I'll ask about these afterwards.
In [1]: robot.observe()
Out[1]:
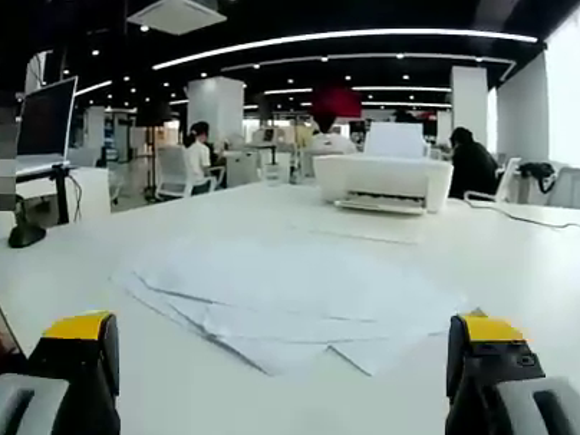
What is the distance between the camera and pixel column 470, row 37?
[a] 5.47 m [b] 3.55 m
b
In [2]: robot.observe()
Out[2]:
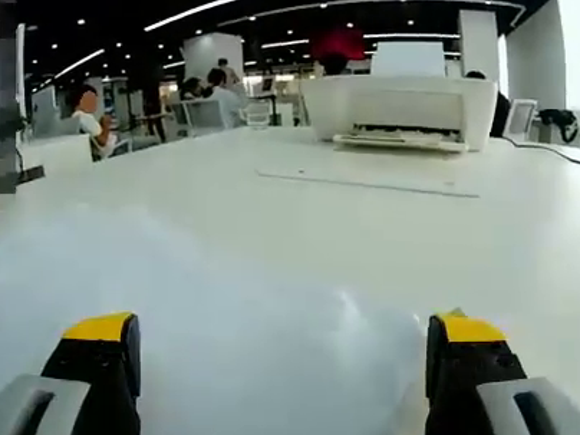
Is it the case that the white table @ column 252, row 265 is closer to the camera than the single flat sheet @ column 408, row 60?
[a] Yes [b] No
a
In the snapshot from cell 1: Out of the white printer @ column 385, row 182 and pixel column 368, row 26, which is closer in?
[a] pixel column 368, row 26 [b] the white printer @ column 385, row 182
b
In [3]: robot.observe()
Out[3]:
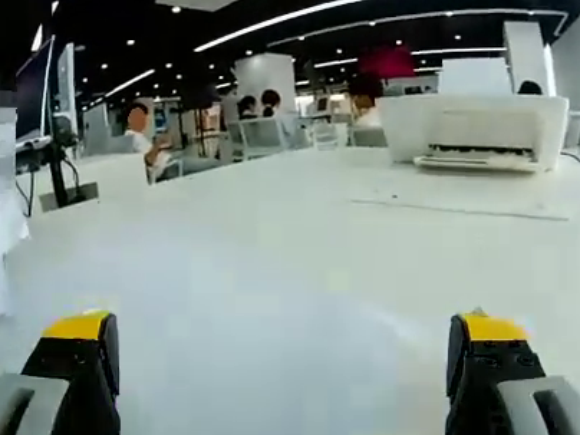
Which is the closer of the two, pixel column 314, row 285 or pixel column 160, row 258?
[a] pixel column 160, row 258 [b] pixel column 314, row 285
b
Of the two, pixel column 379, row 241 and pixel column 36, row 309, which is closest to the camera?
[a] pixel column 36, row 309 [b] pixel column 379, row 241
a
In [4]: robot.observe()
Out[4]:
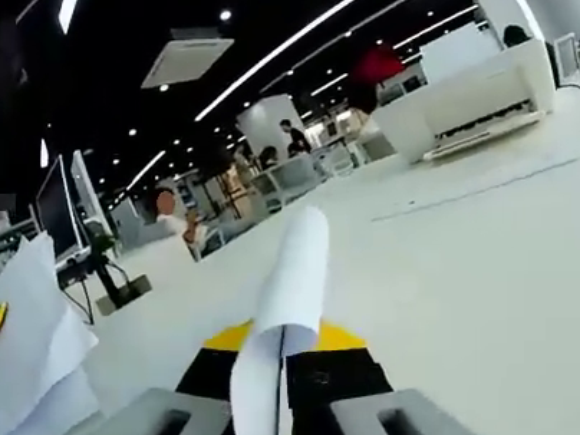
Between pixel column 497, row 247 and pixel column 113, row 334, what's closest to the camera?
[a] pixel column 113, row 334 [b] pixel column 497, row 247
b
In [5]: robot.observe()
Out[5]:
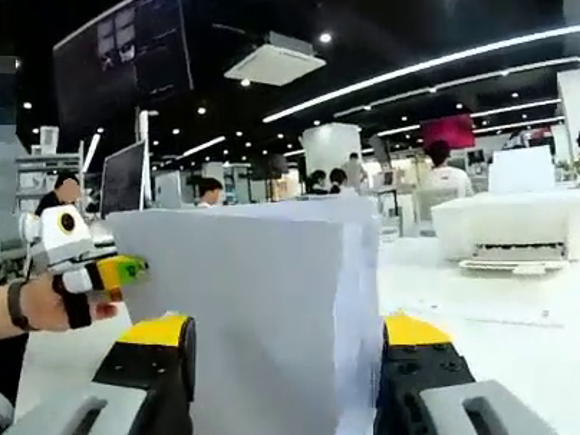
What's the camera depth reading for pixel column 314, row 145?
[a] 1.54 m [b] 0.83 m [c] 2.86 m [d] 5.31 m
d
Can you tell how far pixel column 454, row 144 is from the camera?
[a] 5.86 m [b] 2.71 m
b
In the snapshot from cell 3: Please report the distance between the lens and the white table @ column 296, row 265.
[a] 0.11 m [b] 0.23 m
b
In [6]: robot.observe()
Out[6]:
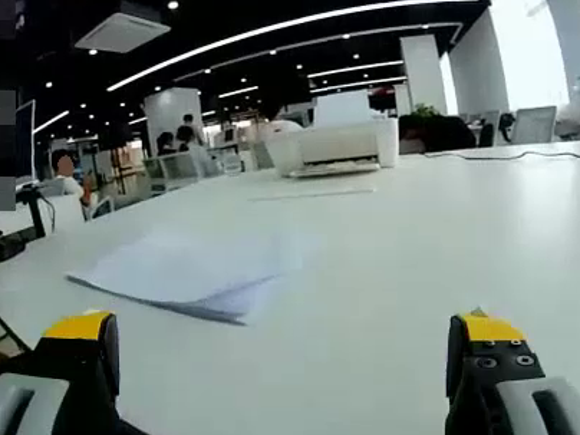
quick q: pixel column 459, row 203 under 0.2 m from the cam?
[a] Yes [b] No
b
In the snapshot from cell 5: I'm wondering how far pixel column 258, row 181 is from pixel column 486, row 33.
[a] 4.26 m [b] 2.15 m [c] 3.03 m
a
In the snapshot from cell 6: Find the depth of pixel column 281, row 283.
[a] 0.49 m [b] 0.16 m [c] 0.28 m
c
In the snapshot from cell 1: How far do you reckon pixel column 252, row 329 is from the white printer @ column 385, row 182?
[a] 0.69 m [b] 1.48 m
a
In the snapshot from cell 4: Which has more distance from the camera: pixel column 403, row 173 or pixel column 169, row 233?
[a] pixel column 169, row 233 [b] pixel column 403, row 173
a
